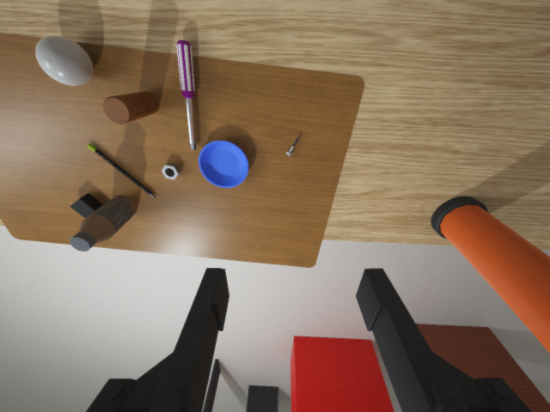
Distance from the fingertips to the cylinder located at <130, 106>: thirty-one centimetres.
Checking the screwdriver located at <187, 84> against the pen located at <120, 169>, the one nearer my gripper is the screwdriver.
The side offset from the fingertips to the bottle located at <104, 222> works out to twenty-nine centimetres left.
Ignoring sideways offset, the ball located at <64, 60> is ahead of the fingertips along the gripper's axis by twenty-seven centimetres.
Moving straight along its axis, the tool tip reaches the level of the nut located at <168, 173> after thirty-one centimetres.
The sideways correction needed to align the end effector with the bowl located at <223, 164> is ten centimetres left.
